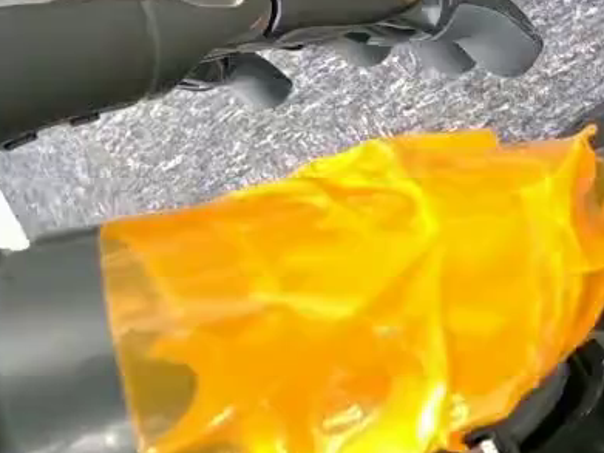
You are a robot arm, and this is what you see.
Operator: Is pixel (164, 143) at a shallower depth than pixel (78, 195)?
Robot: yes
Operator: Is pixel (546, 430) at a shallower depth than pixel (192, 121)?
Robot: yes
Operator: Is pixel (510, 122) at a shallower depth than pixel (141, 136)?
Robot: yes
